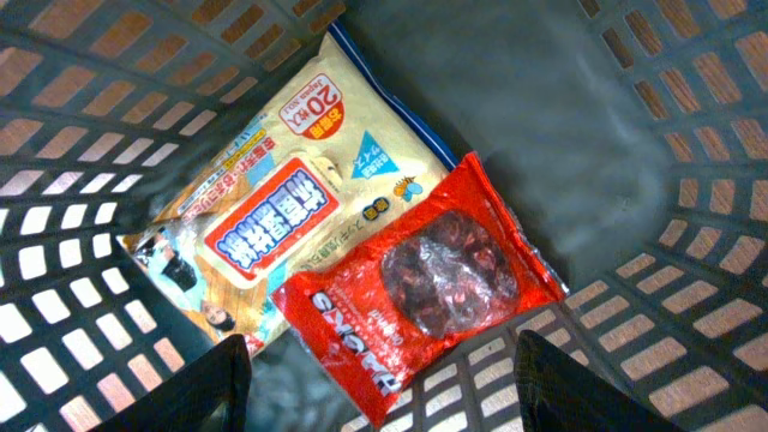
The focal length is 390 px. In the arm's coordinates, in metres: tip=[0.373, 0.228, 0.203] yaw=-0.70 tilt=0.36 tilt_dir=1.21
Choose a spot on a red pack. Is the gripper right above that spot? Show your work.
Red pack: at (447, 274)
Going straight down, the gripper lands at: (412, 241)
Error right in the picture ≈ 0.022 m
Error up in the picture ≈ -0.020 m
Picture right, in the arm's axes = (cos(yaw), sin(yaw)) = (cos(-0.70), sin(-0.70)) = (0.765, -0.644)
Picture up, in the arm's axes = (-sin(yaw), cos(yaw)) = (0.644, 0.765)
Move = error right × picture right + error up × picture up = 0.022 × (0.765, -0.644) + (-0.020) × (0.644, 0.765) = (0.004, -0.029) m
Target = tip + move = (0.373, 0.228) + (0.004, -0.029) = (0.377, 0.199) m
Length of the move = √(0.004² + (-0.029)²) = 0.029 m
Lined up (within 0.02 m)? 0.029 ≥ 0.02, so no
